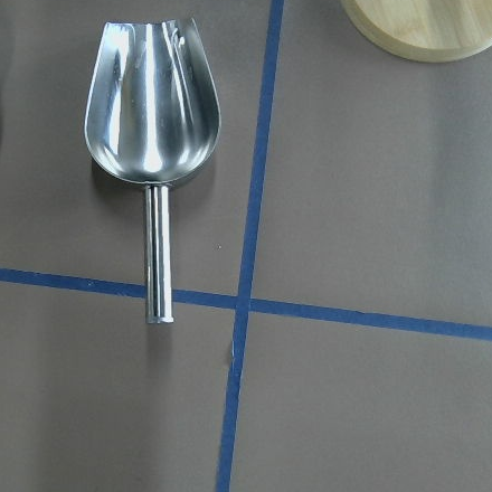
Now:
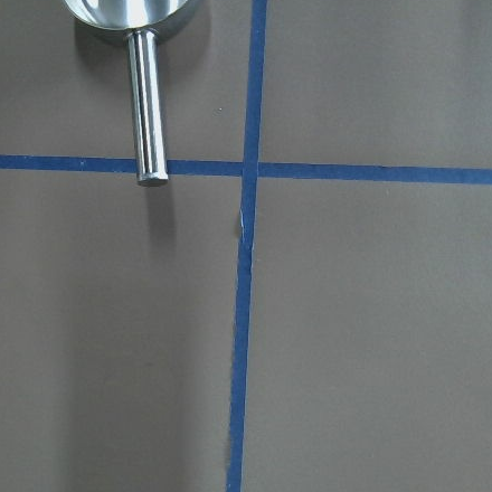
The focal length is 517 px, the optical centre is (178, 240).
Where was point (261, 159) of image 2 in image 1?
[253, 295]
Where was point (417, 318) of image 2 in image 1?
[383, 450]
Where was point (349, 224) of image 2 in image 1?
[327, 361]
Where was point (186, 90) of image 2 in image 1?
[190, 226]
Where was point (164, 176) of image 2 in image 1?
[170, 319]
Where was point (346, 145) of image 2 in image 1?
[328, 290]
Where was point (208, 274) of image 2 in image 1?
[199, 397]
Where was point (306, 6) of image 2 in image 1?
[301, 163]
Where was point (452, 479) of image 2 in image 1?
out of view
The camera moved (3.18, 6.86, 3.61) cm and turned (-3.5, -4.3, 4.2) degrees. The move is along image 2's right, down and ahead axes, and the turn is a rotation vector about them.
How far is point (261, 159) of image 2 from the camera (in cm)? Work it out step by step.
Match in image 1: (253, 295)
Lens distortion: small
Without the rotation = (253, 295) rotated by (3.5, 4.3, -4.2) degrees = (295, 257)
Parallax in y = 257 − 159 = 98 px
Pixels from centre = 257 − 240 = 17 px
Depth = (focal length × move down − pixels from centre × move ahead) ÷ parallax = (517 × 6.86 − 17 × 3.61) ÷ 98 = (3546.62 − 61.37) ÷ 98 = 3485.25 ÷ 98 = 35.6 cm
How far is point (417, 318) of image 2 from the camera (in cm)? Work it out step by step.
Match in image 1: (383, 450)
Lens distortion: small
Without the rotation = (383, 450) rotated by (3.5, 4.3, -4.2) degrees = (438, 403)
Parallax in y = 403 − 318 = 85 px
Pixels from centre = 403 − 240 = 163 px
Depth = (focal length × move down − pixels from centre × move ahead) ÷ parallax = (517 × 6.86 − 163 × 3.61) ÷ 85 = (3546.62 − 588.43) ÷ 85 = 2958.19 ÷ 85 = 34.8 cm
